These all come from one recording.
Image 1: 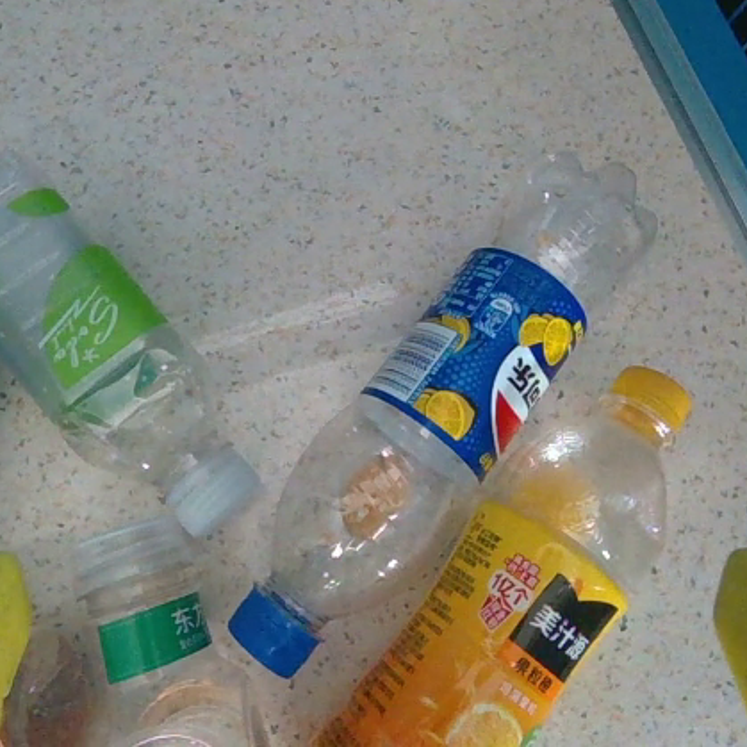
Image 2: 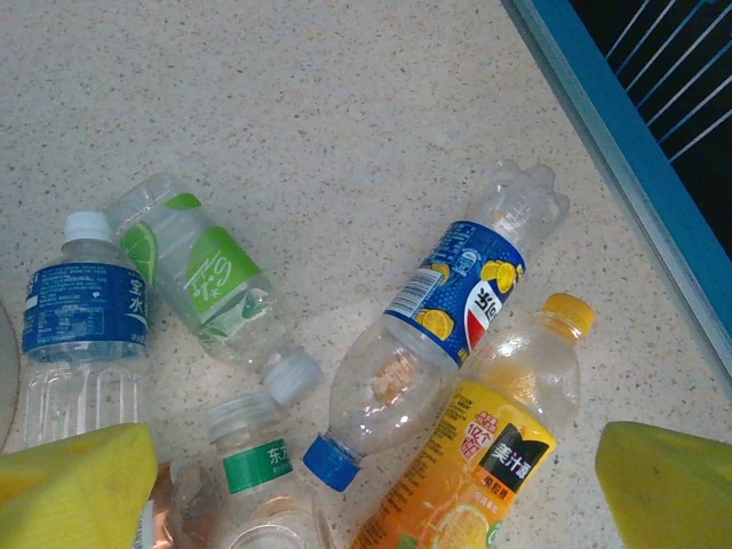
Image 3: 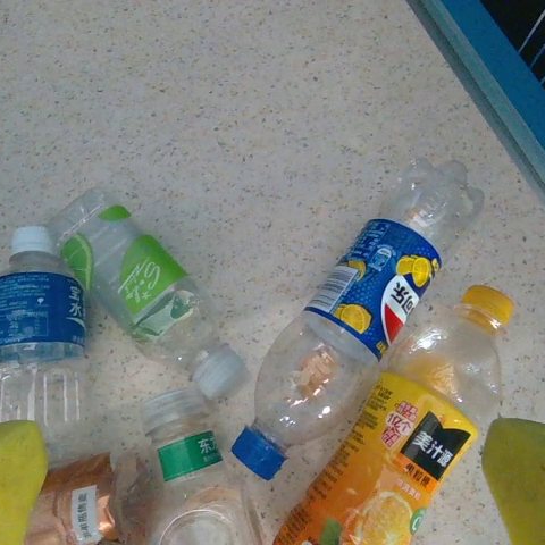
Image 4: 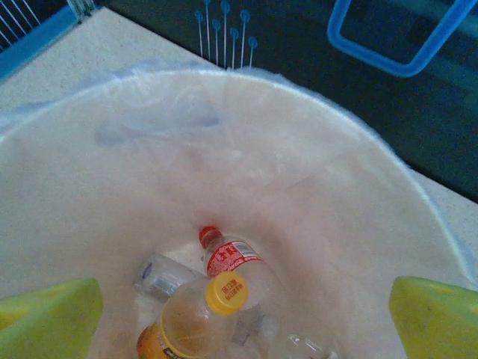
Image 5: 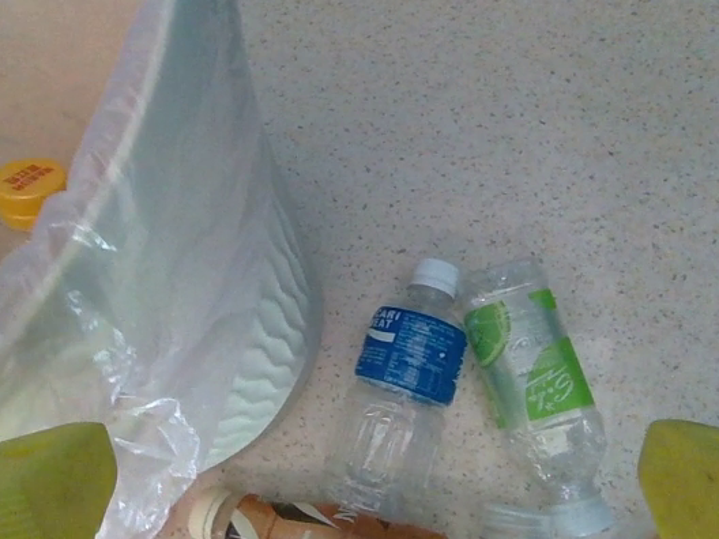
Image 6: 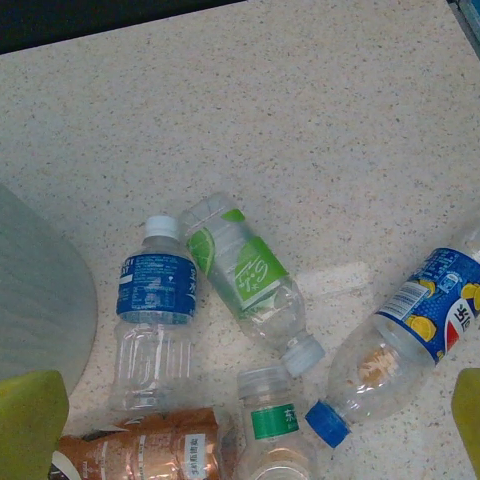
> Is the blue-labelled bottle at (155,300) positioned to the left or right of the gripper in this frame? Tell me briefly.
Left for the blue-labelled bottle at (155,300).
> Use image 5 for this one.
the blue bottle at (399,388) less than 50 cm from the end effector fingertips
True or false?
True.
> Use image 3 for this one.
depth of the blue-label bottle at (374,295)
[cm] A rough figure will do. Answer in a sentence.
The camera is 26 cm from the blue-label bottle at (374,295).
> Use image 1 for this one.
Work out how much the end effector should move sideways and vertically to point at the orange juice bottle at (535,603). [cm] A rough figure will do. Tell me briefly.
Just 6 cm right and 11 cm down.
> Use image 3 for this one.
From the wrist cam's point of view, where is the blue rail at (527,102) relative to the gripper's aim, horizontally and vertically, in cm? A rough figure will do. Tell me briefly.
Roughly 24 cm right and 4 cm up.
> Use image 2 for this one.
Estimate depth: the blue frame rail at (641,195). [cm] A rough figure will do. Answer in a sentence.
The camera is 36 cm from the blue frame rail at (641,195).
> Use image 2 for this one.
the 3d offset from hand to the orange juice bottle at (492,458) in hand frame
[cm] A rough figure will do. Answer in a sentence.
I'd say 6 cm right, 11 cm down and 10 cm forward.
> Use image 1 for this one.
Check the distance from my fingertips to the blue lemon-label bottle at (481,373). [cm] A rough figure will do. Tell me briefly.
16 cm.
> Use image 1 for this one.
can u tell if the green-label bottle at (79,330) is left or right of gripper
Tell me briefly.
Should be left.
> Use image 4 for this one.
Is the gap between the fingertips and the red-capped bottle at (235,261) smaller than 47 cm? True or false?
True.
